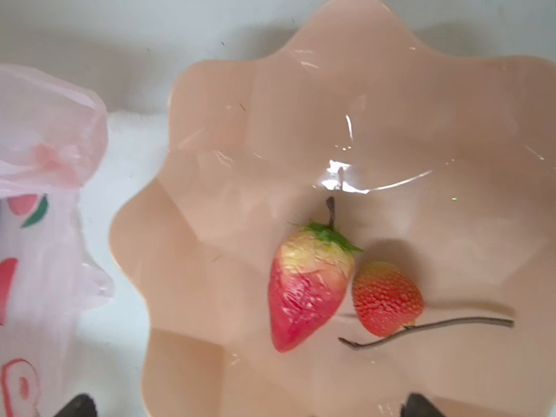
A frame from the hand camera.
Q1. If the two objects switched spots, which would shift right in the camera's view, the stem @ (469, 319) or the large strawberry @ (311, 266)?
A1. The large strawberry

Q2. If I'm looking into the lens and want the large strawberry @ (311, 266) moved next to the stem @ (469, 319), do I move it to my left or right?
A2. Left

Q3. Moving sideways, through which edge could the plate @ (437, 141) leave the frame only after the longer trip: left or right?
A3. Left

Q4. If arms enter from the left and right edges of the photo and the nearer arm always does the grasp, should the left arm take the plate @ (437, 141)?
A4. No

